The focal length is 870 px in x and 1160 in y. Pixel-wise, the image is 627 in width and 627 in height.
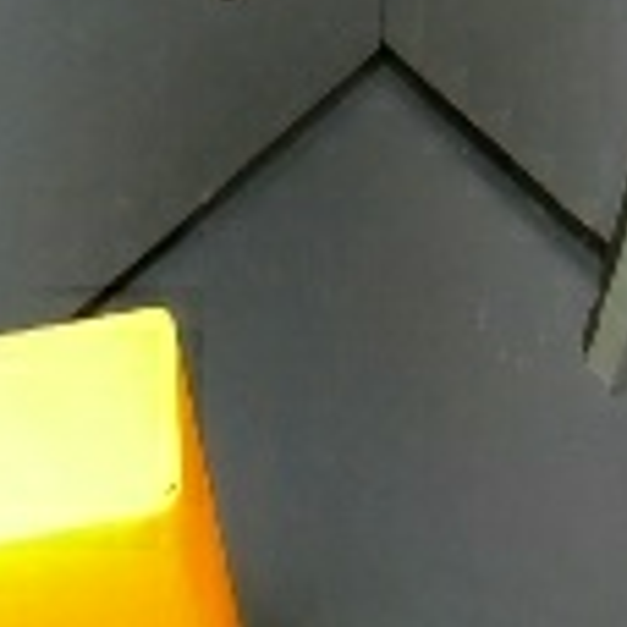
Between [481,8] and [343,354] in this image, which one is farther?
[481,8]

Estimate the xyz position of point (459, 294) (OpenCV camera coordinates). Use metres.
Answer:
(0.060, -0.006, 0.352)

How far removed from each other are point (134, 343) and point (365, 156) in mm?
243

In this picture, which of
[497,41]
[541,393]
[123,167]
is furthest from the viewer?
[497,41]

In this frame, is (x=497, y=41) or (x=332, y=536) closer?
(x=332, y=536)

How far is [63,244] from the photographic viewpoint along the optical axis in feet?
1.127

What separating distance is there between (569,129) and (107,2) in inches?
7.65

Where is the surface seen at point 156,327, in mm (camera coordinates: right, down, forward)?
(-29, 2, 162)

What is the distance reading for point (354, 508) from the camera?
311 mm

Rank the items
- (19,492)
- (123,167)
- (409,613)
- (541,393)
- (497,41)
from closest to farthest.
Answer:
(19,492), (409,613), (541,393), (123,167), (497,41)

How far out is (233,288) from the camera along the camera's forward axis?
35.8 centimetres

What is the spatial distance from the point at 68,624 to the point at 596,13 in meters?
0.285

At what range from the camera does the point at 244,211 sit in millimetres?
377

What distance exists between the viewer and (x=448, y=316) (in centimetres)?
34.7

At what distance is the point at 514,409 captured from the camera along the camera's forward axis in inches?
12.82

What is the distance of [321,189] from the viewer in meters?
0.381

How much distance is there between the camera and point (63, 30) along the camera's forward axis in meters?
0.338

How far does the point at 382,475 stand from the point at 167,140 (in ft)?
0.453

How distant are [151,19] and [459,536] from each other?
0.197 metres

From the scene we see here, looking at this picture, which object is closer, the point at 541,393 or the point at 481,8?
the point at 541,393

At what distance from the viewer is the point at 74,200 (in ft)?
1.130

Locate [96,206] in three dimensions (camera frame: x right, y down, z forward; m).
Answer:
(-0.086, -0.032, 0.348)
